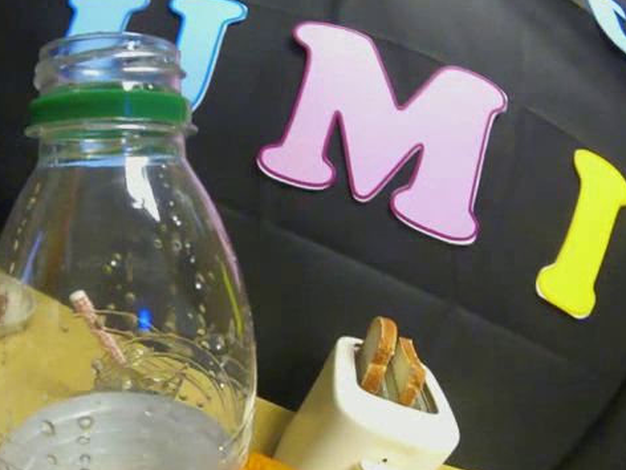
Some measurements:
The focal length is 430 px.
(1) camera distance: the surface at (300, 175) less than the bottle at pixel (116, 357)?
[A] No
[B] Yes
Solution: A
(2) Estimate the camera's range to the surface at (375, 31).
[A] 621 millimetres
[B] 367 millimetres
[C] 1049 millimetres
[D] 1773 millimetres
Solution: A
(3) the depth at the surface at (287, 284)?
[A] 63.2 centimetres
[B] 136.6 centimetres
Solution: A
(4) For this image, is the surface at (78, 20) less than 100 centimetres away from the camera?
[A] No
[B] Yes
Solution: B
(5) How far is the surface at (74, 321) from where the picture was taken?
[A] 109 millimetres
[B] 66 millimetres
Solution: B
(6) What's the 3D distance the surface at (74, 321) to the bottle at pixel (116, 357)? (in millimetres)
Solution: 11 millimetres
